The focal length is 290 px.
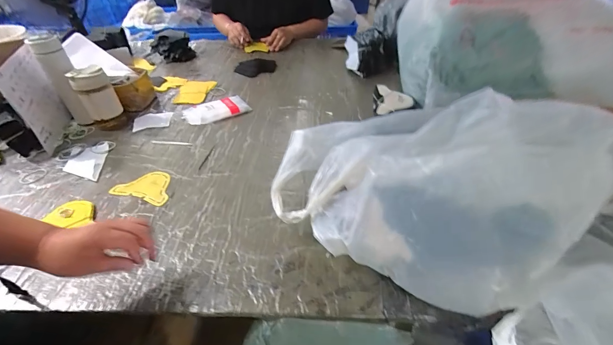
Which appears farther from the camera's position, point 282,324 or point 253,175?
point 253,175

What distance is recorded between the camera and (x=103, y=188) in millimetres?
614

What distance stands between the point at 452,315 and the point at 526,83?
459mm

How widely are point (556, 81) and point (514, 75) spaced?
7.4cm

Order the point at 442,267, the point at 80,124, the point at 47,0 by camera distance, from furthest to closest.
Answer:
the point at 47,0 → the point at 80,124 → the point at 442,267

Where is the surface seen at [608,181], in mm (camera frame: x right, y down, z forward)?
(354, 11, 334)

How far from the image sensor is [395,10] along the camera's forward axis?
981 mm

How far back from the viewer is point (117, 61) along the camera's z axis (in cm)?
88.0

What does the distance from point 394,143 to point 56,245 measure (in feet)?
1.546

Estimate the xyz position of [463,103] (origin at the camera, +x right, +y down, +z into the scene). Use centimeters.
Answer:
(23.3, -10.2, 42.7)

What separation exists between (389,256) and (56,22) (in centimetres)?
172.3

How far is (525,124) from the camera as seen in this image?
1.115 feet

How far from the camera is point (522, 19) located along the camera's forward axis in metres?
0.531

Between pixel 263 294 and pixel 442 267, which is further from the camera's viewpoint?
pixel 263 294

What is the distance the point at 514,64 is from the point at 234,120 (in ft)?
2.181

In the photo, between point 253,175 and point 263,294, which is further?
point 253,175

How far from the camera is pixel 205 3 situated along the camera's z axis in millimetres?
2196

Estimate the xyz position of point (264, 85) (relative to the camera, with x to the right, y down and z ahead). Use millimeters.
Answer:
(-145, -296, 983)

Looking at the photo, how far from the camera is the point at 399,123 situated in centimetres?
53.4

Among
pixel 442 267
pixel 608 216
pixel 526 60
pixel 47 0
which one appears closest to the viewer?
pixel 442 267

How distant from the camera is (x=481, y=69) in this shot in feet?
1.850

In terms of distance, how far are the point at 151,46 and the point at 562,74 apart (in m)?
1.308

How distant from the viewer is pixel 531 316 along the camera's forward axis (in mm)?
347
